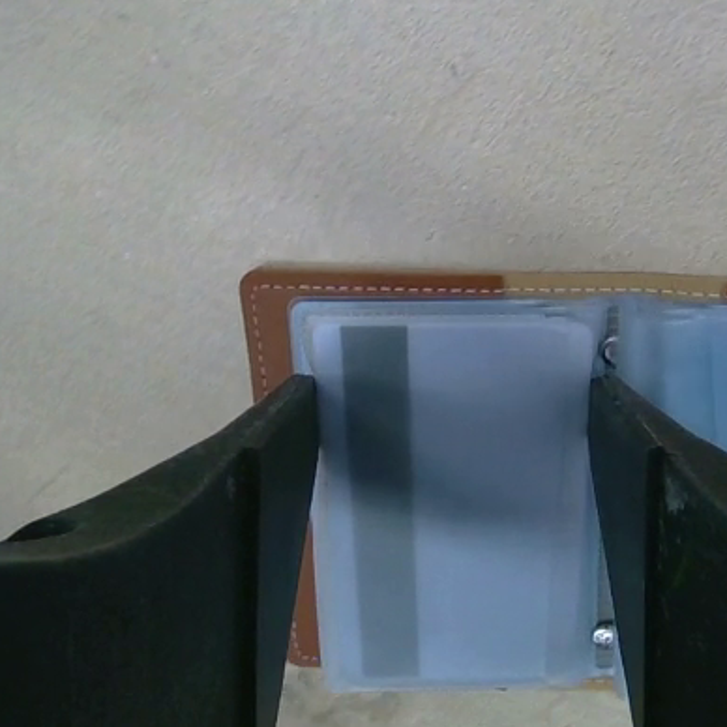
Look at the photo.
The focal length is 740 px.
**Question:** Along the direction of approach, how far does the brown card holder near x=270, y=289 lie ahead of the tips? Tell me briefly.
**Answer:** The approach-axis offset between the TCP and the brown card holder near x=270, y=289 is 2.3 centimeters.

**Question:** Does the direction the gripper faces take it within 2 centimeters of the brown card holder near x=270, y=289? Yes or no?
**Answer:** No.

